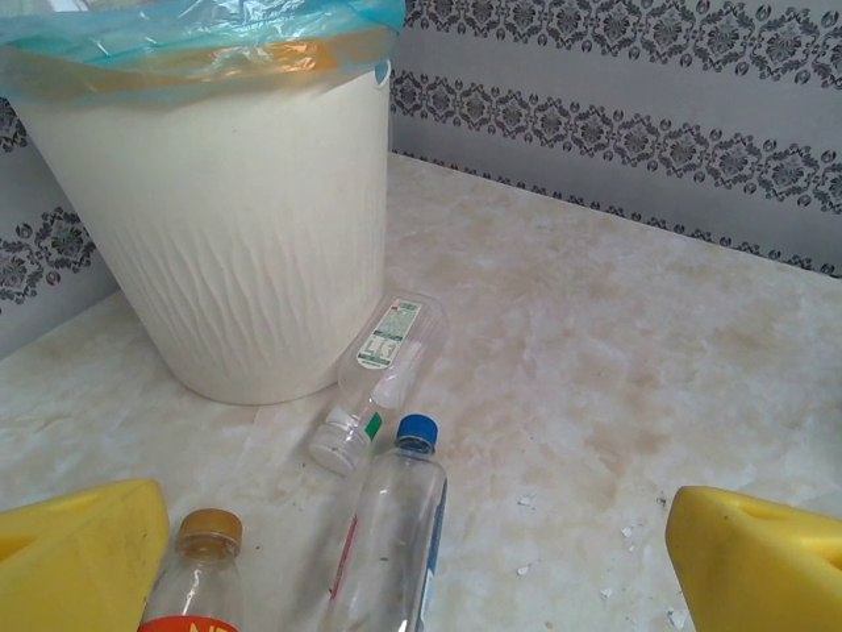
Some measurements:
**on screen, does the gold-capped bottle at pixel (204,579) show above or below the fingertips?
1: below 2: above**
1

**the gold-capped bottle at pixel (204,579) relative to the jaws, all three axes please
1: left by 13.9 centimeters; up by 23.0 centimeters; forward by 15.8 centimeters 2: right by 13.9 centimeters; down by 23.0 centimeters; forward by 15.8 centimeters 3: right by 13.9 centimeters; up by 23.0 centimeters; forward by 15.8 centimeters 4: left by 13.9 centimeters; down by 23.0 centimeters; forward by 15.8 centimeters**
4

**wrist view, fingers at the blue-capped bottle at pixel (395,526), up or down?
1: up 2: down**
2

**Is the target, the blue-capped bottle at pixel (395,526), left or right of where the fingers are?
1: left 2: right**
1

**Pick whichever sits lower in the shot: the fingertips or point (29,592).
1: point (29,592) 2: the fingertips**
1

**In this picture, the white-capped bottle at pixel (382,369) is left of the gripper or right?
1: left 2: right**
1

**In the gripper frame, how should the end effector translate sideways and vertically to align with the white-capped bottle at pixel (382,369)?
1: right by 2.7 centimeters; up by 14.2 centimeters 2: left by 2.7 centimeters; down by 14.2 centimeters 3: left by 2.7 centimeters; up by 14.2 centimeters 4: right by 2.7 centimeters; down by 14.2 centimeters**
2

